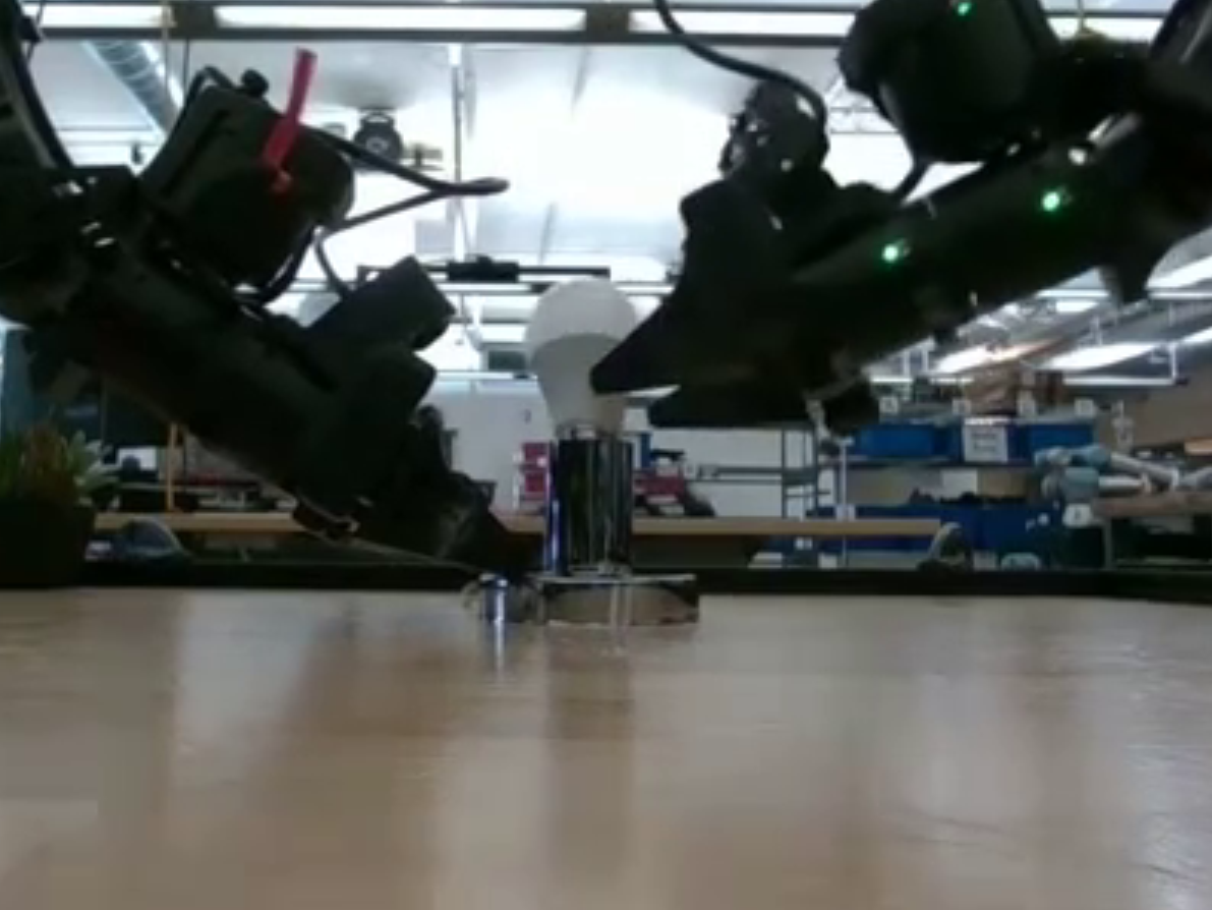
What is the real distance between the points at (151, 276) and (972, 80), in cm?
33.0
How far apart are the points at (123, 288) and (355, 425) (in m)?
0.128
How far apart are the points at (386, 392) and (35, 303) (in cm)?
17.0
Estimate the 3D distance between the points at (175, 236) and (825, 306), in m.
0.270
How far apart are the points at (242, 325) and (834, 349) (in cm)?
24.1
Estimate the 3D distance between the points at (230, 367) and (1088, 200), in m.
0.332
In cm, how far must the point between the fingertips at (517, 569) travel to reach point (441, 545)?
3.9
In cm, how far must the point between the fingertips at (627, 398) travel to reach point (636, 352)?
5.0
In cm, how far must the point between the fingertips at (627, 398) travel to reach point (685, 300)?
7.4
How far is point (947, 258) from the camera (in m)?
0.391
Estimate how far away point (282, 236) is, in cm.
41.3
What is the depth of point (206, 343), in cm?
39.2
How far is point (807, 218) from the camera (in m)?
0.421
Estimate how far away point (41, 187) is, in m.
0.381
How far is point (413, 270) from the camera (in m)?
0.416
